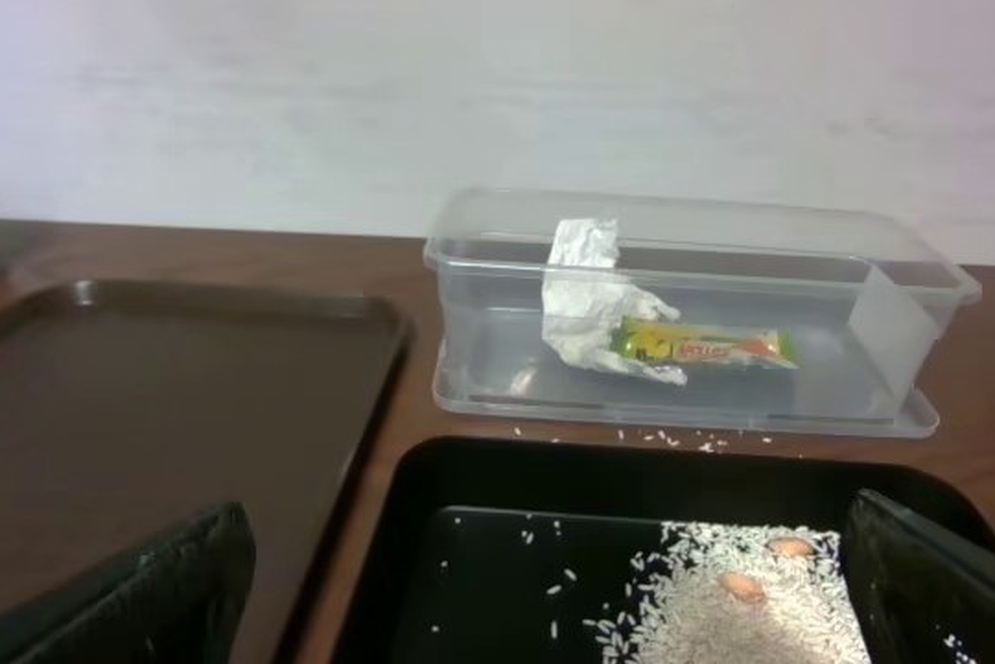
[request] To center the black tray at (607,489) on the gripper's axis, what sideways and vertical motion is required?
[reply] 3.6 cm to the right, 13.1 cm down
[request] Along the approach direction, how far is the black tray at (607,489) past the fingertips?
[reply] 17.3 cm
